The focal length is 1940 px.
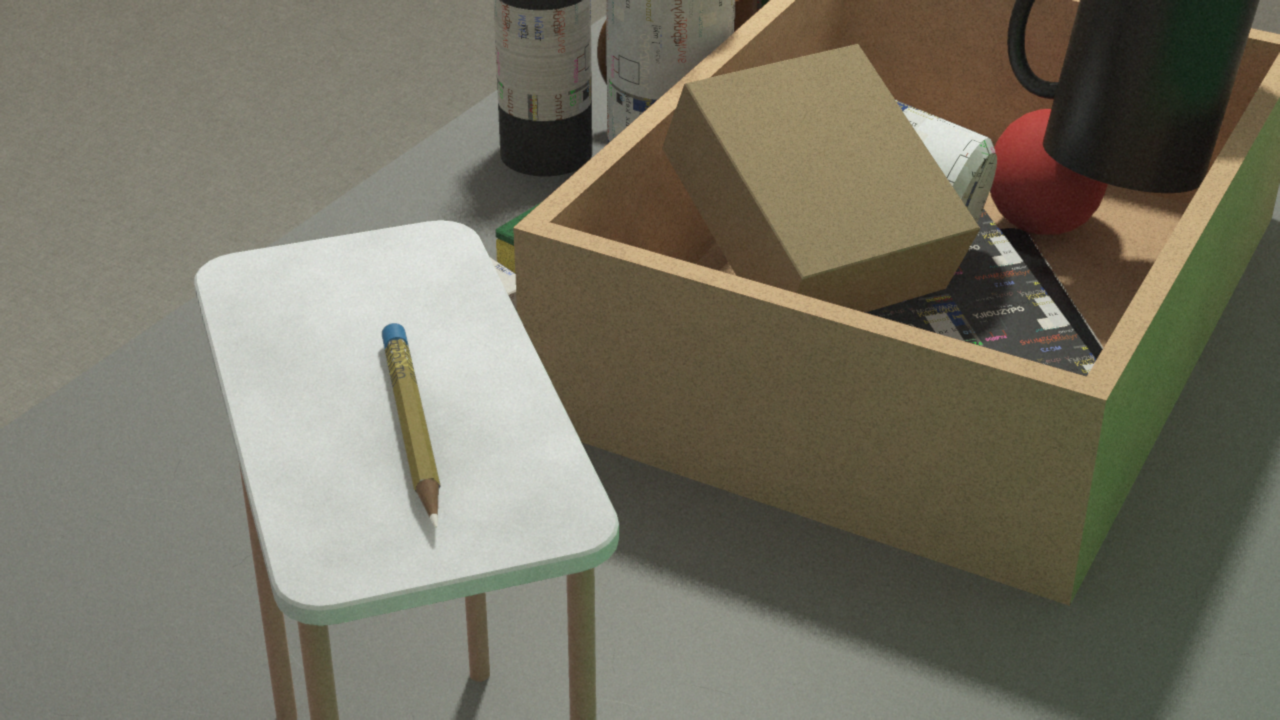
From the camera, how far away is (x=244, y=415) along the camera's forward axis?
0.653m

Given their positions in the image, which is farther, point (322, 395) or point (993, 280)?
point (993, 280)

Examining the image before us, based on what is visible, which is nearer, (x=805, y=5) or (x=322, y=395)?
(x=322, y=395)

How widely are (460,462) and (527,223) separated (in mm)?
343

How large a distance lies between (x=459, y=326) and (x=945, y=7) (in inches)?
24.31

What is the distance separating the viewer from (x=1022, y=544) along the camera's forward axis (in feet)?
2.972

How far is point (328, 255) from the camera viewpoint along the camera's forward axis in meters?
0.735

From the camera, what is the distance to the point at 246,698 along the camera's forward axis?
860mm

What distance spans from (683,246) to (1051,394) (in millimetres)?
322

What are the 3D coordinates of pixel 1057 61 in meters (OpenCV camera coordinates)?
(0.258, -0.184, 1.200)

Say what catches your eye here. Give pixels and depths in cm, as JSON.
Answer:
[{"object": "pencil", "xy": [412, 418], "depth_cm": 63.9}]

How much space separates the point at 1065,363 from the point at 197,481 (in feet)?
1.489

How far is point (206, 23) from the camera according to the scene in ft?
9.399

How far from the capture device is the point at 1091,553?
92.6 centimetres

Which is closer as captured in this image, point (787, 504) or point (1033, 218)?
point (787, 504)

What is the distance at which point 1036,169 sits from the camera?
1.126 metres

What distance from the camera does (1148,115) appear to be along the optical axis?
103.6 centimetres

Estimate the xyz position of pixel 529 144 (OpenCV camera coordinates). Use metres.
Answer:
(-0.070, -0.136, 1.226)
